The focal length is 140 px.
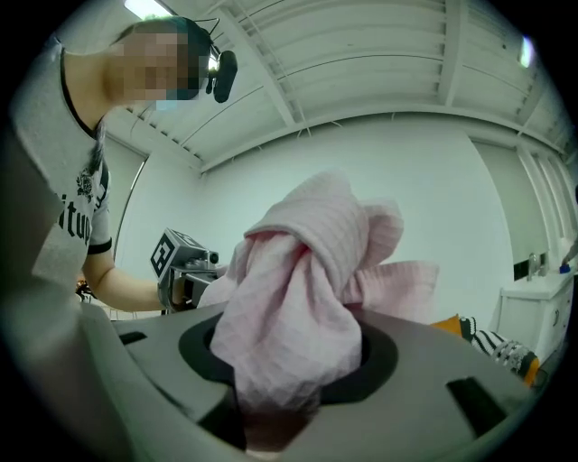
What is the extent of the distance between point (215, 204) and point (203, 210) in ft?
1.15

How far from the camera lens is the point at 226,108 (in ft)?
5.01

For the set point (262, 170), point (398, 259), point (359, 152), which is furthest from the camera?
point (262, 170)

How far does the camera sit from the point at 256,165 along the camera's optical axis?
206.0 cm

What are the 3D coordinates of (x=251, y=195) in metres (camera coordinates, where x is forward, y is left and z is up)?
(1.897, 0.550, 0.500)

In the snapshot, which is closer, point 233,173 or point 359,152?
point 359,152

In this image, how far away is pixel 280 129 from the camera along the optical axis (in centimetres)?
176.4

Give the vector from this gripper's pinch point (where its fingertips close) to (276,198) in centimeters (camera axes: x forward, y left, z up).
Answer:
(159.3, 15.6, 45.8)

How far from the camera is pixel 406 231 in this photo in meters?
1.01

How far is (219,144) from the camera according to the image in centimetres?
219.3

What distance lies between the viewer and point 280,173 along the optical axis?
1.79 metres

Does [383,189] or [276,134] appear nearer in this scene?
[383,189]

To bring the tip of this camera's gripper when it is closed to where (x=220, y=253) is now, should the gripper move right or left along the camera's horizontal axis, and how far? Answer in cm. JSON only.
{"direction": "left", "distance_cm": 99.1}

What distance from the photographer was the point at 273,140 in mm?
2078

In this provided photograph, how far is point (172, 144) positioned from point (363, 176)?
332.0 centimetres

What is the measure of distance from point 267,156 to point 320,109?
3.464ft

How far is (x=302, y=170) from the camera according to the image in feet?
5.44

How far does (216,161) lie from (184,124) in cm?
90.8

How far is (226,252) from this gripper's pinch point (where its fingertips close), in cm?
193.0

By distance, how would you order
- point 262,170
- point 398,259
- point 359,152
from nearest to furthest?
point 398,259
point 359,152
point 262,170

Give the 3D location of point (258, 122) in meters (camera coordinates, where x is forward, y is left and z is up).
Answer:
(1.792, 0.485, 1.692)

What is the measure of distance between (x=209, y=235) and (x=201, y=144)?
5.984 feet

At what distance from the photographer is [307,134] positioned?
1.81 m

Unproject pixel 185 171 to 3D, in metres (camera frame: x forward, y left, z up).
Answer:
(2.276, 2.127, 1.190)

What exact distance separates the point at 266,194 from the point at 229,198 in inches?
28.83

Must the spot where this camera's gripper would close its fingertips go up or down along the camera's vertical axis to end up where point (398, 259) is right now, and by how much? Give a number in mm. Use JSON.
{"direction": "down", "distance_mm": 201}

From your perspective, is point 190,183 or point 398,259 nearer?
point 398,259
